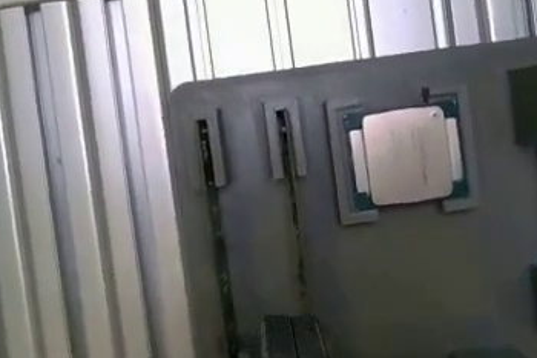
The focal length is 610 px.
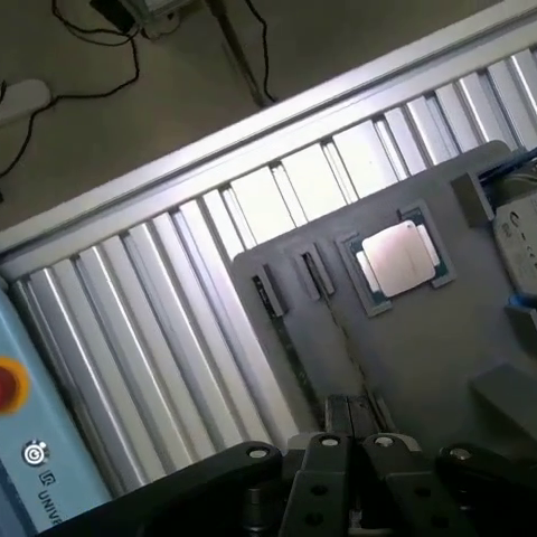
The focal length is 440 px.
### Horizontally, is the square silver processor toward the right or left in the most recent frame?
right

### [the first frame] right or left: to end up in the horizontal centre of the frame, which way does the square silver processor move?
left

